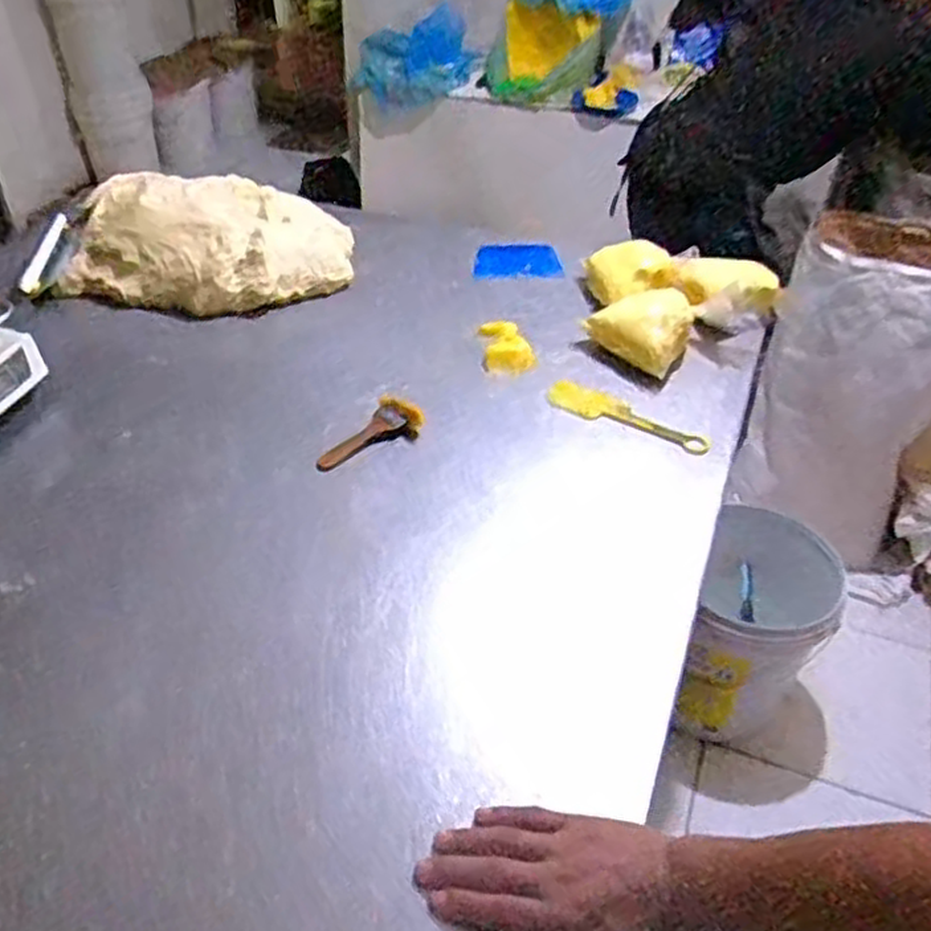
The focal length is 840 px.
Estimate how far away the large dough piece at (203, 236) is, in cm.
116.4
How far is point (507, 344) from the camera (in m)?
1.027
